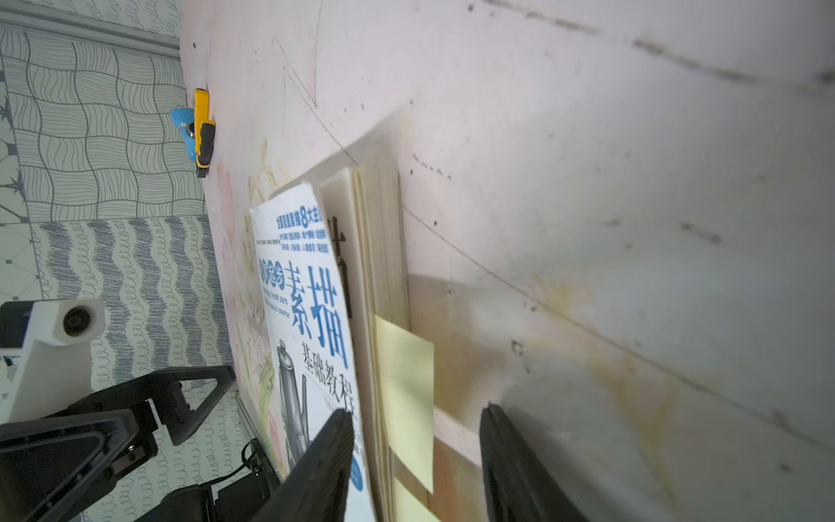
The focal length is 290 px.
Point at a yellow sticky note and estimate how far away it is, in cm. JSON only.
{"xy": [404, 352], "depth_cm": 10.2}
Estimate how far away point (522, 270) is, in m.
0.083
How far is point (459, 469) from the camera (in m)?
0.116
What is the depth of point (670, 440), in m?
0.063
